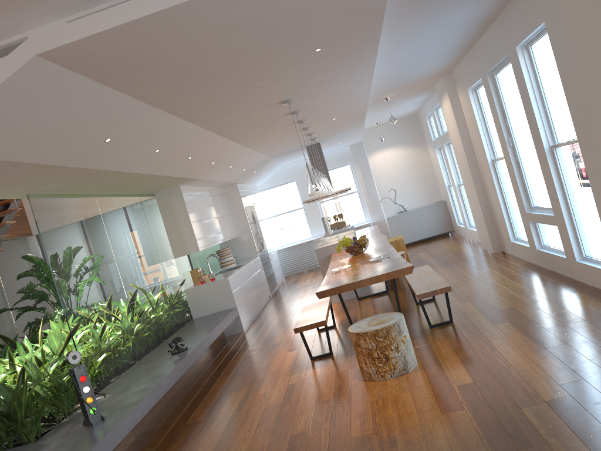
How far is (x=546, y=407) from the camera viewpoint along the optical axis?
114 inches

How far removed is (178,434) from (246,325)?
3608 mm

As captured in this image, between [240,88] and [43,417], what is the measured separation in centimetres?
336

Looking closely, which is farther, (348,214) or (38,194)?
(348,214)

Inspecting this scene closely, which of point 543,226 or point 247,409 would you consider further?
point 543,226

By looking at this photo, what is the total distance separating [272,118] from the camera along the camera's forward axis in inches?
232

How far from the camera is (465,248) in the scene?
8883 millimetres

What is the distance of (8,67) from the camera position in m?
2.51

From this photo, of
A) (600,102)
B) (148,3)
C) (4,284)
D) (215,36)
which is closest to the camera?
(148,3)

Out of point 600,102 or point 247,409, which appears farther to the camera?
point 247,409

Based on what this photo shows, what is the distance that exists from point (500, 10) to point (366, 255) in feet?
9.46

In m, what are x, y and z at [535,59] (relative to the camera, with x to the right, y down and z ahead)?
(2.20, -1.55, 4.86)

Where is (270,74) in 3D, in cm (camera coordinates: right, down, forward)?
(-23, -118, 407)

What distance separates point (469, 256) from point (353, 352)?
374 cm

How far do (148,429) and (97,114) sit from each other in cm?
272

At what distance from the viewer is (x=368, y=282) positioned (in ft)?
14.9

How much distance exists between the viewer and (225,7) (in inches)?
103

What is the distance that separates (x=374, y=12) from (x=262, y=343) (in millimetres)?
4280

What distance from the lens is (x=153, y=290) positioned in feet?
21.4

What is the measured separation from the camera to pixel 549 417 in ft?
9.13

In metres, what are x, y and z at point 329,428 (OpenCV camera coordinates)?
(0.19, 1.35, 3.46)

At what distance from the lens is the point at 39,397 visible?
4.12m

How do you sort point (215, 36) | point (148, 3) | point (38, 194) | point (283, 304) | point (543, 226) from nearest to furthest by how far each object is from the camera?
point (148, 3), point (215, 36), point (38, 194), point (543, 226), point (283, 304)
